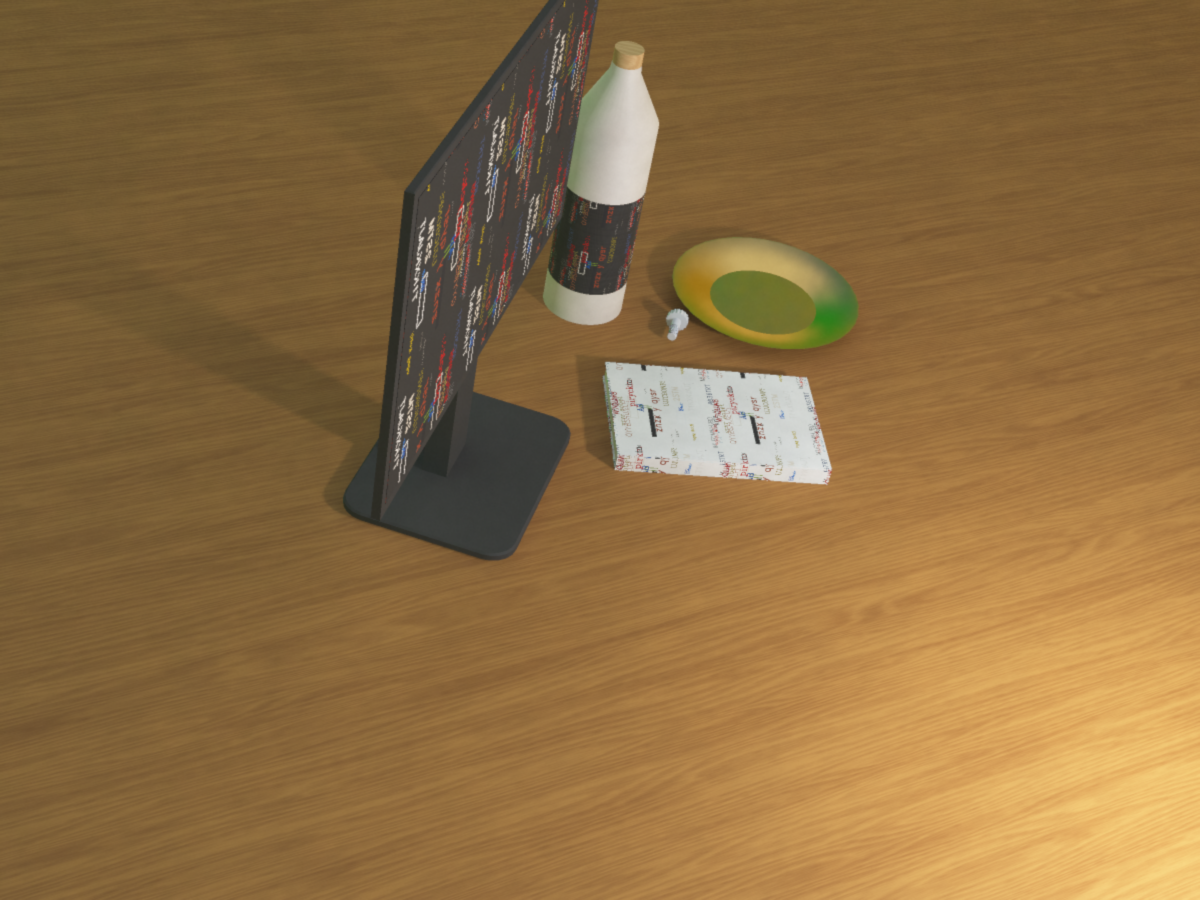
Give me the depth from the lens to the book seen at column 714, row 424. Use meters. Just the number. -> 1.79
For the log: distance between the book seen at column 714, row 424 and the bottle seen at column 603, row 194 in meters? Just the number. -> 0.26
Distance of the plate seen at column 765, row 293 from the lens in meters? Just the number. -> 2.01
